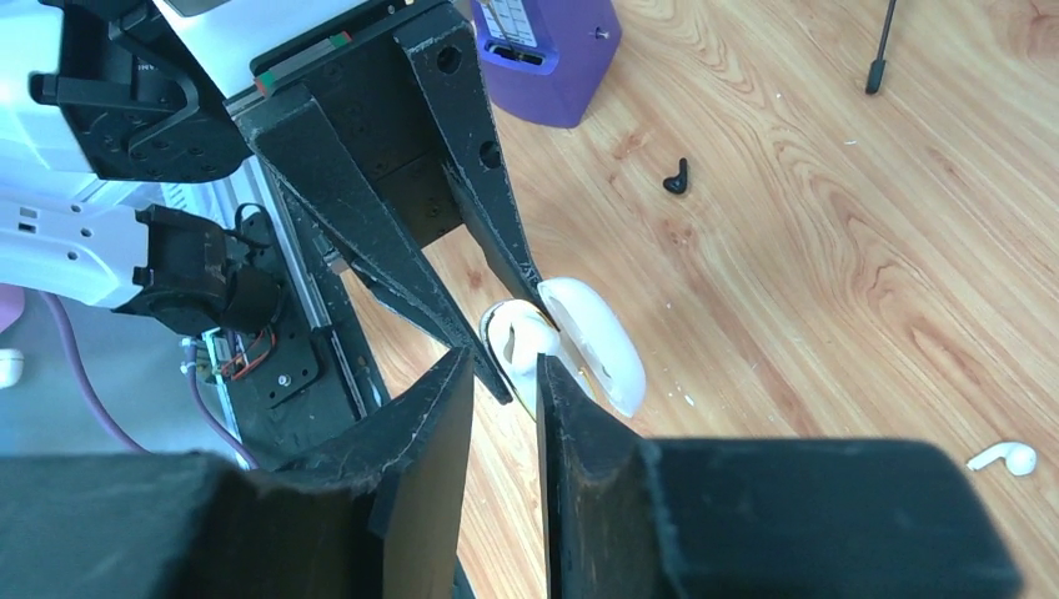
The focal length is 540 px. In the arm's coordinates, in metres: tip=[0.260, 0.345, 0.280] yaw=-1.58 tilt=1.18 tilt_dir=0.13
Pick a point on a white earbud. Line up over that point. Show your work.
White earbud: at (1017, 452)
Where the gripper would land: (528, 372)
Error right in the picture ≈ 0.219 m
Error up in the picture ≈ -0.026 m
Picture right, in the arm's axes = (cos(yaw), sin(yaw)) = (cos(-1.58), sin(-1.58)) = (-0.009, -1.000)
Picture up, in the arm's axes = (-sin(yaw), cos(yaw)) = (1.000, -0.009)
Move = error right * picture right + error up * picture up = 0.219 * (-0.009, -1.000) + (-0.026) * (1.000, -0.009) = (-0.028, -0.219) m
New position = tip + move = (0.260, 0.345) + (-0.028, -0.219) = (0.232, 0.126) m
Distance to move = sqrt((-0.028)^2 + (-0.219)^2) = 0.221 m
Lined up to begin with (within 0.02 m)? 0.221 >= 0.02, so no
